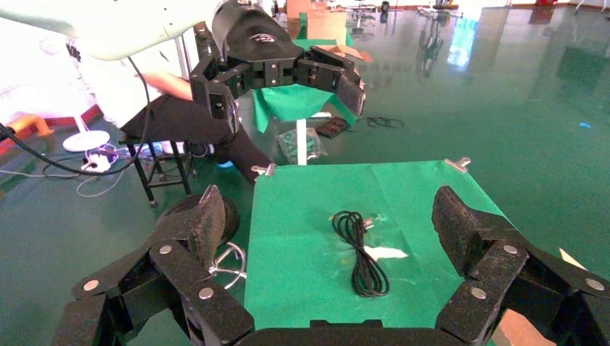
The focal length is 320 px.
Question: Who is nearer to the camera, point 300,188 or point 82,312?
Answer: point 82,312

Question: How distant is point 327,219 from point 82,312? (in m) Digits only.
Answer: 0.696

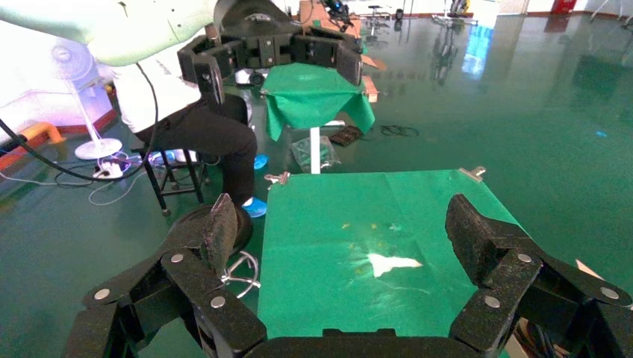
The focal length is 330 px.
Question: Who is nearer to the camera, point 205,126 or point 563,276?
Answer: point 563,276

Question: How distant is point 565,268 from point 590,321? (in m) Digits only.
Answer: 0.015

